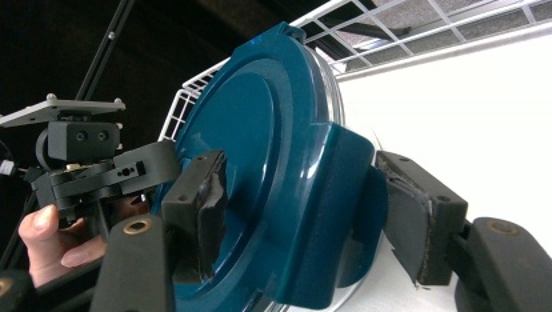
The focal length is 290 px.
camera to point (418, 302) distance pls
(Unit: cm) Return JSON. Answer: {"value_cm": 11.2}
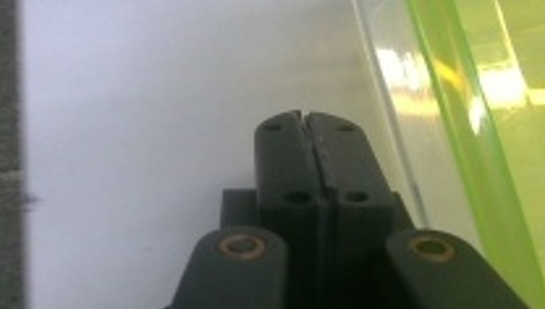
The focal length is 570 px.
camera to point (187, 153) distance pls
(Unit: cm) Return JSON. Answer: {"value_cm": 11.4}
